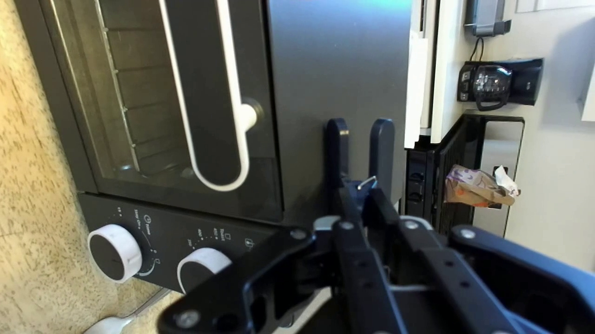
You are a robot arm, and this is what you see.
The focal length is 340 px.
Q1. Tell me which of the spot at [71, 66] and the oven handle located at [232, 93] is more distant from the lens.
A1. the spot at [71, 66]

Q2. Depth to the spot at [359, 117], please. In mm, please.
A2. 238 mm

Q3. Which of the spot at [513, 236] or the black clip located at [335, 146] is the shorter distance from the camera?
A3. the black clip located at [335, 146]

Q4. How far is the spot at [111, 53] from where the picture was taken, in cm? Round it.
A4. 20 cm

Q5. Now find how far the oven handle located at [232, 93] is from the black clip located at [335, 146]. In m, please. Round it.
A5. 0.09 m

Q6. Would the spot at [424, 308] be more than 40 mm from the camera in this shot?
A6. yes

